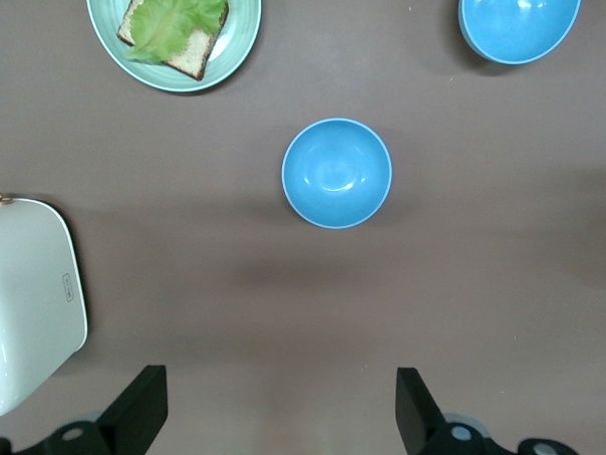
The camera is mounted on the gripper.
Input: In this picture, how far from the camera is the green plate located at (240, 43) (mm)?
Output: The z-distance from the camera to the green plate located at (240, 43) is 474 millimeters.
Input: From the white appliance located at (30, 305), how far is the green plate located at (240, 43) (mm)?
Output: The distance of the white appliance located at (30, 305) from the green plate located at (240, 43) is about 394 millimeters.
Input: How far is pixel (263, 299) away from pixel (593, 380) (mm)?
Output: Going straight from pixel (263, 299) to pixel (593, 380) covers 549 millimeters.
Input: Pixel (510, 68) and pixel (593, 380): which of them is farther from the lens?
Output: Of pixel (510, 68) and pixel (593, 380), the more remote from the camera is pixel (593, 380).
